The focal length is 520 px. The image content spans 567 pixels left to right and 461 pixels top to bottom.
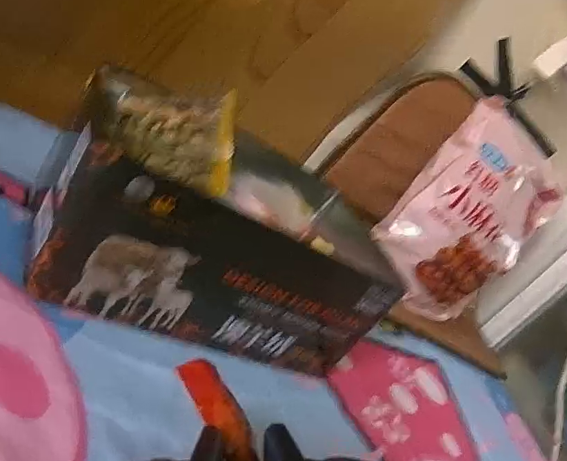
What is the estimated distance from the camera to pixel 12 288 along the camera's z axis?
20.8 cm

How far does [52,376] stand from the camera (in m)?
0.19

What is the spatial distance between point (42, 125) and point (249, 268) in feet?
0.68

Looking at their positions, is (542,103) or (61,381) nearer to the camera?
(61,381)

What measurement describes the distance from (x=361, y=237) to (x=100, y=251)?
19.2 cm

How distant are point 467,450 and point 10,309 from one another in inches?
14.54

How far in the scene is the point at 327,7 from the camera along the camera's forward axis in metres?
0.41

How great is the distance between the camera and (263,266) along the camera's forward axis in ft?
0.81

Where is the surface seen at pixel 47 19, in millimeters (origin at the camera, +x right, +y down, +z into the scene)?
(-174, -169, 343)

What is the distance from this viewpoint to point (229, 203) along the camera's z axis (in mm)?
221

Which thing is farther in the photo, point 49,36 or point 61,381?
point 49,36

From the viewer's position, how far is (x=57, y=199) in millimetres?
213

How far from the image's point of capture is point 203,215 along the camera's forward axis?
0.715ft

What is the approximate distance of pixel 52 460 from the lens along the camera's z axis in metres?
0.16

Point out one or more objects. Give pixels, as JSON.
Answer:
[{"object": "packet", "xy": [221, 419]}]

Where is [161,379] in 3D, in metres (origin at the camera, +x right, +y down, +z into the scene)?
(-0.057, 0.069, 0.229)

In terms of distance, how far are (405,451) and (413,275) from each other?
23.3 cm

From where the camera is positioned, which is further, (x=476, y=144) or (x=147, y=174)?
(x=476, y=144)
